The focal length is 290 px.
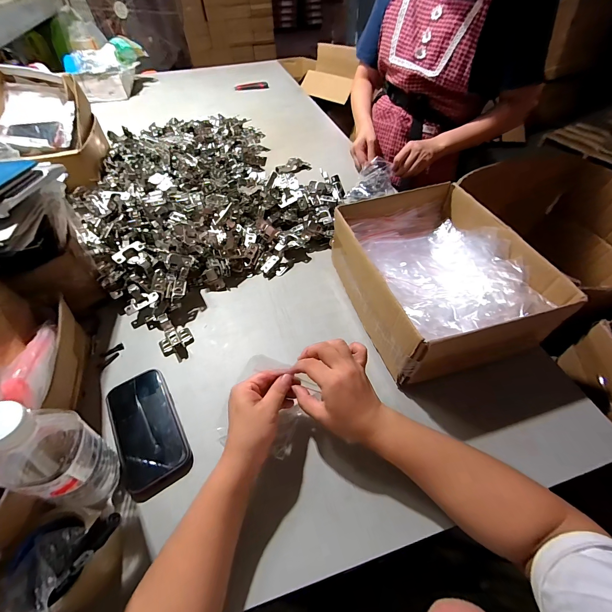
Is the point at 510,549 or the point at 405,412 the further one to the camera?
the point at 405,412

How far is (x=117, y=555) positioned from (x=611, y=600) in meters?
0.466

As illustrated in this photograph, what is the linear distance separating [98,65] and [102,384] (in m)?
1.505

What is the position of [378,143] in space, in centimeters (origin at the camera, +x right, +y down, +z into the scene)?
(22.3, -49.7, 89.8)

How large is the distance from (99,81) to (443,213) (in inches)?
60.47

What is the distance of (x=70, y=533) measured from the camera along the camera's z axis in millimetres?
309

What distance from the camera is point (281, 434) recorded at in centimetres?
40.7

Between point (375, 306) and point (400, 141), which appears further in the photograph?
point (400, 141)

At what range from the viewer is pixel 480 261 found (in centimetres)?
51.2

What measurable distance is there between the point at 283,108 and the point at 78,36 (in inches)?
46.66

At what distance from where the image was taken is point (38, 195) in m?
0.446

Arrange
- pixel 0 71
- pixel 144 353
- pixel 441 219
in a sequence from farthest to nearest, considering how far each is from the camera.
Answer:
pixel 0 71, pixel 441 219, pixel 144 353

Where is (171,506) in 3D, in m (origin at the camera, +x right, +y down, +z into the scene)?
(-0.169, 0.251, 0.368)

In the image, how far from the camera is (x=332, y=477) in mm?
384

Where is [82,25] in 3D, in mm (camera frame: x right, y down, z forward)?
(-1096, -1375, 1439)

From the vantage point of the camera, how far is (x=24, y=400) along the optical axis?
0.970ft

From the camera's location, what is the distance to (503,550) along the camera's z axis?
11.86 inches

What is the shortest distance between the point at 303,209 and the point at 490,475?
23.28 inches

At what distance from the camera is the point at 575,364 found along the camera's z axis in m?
0.527

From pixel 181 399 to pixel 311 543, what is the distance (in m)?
0.265

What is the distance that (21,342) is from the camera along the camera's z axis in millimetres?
365

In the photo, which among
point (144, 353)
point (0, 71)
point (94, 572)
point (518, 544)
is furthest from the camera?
point (0, 71)
